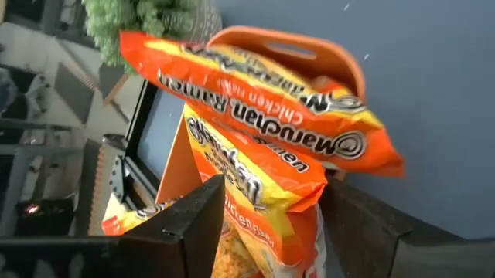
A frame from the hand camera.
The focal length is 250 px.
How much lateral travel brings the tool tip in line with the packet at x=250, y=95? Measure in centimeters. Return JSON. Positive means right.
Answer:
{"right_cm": -1.0}
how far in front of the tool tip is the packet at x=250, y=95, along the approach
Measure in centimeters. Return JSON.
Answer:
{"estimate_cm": 2.3}
